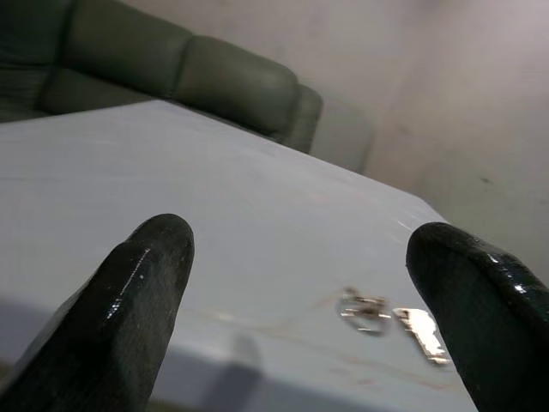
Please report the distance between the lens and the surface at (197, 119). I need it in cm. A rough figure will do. 82 centimeters
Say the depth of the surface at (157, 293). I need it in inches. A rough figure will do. 3 inches
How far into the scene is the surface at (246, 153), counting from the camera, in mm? 740 millimeters
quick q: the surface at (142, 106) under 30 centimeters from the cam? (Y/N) N
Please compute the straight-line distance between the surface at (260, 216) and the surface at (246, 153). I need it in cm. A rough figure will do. 34 centimeters
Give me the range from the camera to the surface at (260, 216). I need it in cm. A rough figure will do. 43 centimeters
